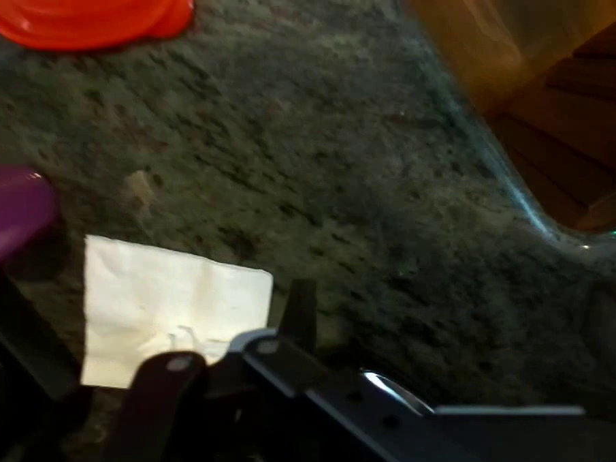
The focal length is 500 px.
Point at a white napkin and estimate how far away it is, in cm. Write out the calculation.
Pixel: (177, 293)
Opposite edges: (84, 310), (265, 327)
Size in pixels = √((265 - 84)² + (327 - 310)²) = 182 px
Actual size ≈ 15.8 cm
Distance = focal length × actual size / size in pixels = 500 × 15.8 / 182 = 43.4 cm
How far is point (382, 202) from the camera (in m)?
0.390
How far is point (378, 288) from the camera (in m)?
0.419
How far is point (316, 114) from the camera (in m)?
0.369
